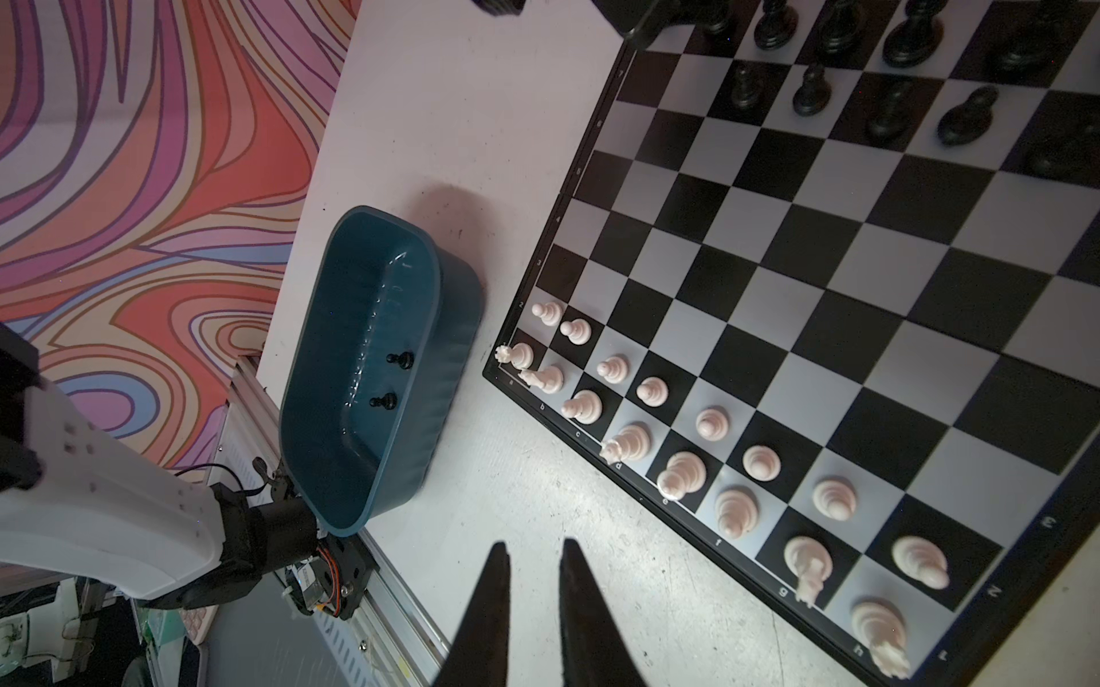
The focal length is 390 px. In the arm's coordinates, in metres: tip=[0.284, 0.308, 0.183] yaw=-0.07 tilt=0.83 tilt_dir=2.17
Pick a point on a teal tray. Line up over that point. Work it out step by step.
Teal tray: at (456, 332)
Where the gripper would land: (654, 484)
Error right in the image ≈ -0.157 m
Error up in the image ≈ 0.088 m
Image right, in the arm's axes = (cos(yaw), sin(yaw)) = (cos(-0.07), sin(-0.07)) = (0.998, -0.070)
Image up, in the arm's axes = (-sin(yaw), cos(yaw)) = (0.070, 0.998)
Move = error right × image right + error up × image up = -0.157 × (0.998, -0.070) + 0.088 × (0.070, 0.998) = (-0.151, 0.099) m
New position = tip + move = (0.284, 0.308) + (-0.151, 0.099) = (0.133, 0.407) m
Length of the move = √((-0.151)² + 0.099²) = 0.181 m
Lined up before the move (within 0.02 m)? 0.181 ≥ 0.02, so no
